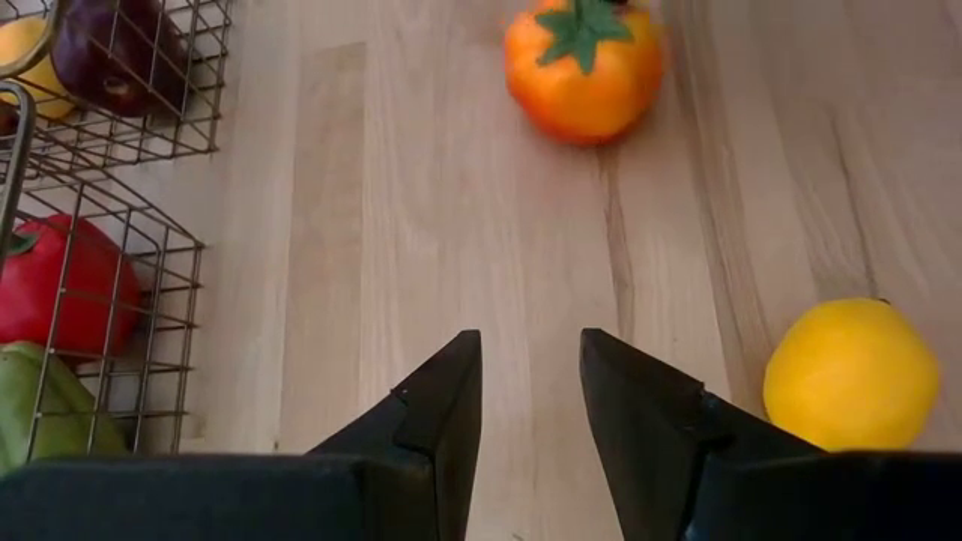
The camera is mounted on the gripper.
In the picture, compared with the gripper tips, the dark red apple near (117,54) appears higher.
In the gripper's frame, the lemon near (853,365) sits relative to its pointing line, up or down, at 4 centimeters down.
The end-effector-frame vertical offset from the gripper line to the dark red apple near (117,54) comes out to 8 centimeters up.
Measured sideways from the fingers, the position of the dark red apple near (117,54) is 23 centimeters to the left.
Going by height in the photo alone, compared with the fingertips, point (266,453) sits lower.
